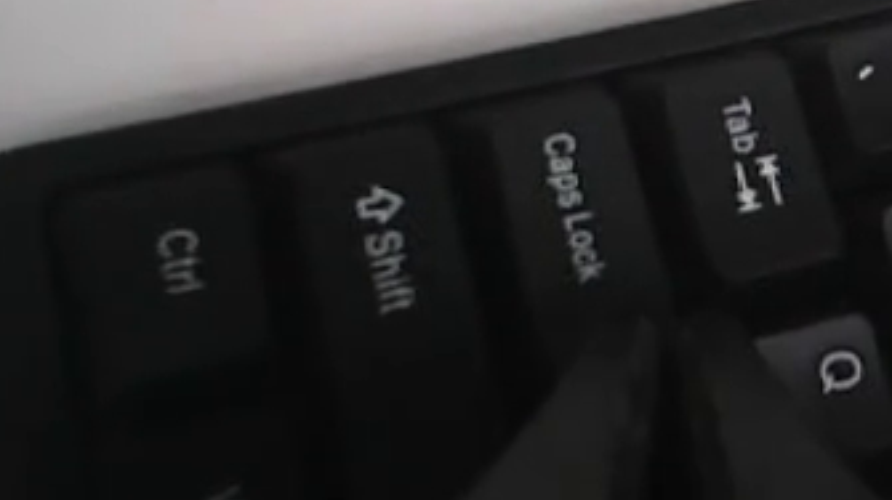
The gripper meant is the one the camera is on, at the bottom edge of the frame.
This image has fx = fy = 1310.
In the eye-in-hand camera, the up/down gap between the gripper's aim and the keyboard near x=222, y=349 is 1.0 centimeters up.
With respect to the fingers, the keyboard is located on the left.
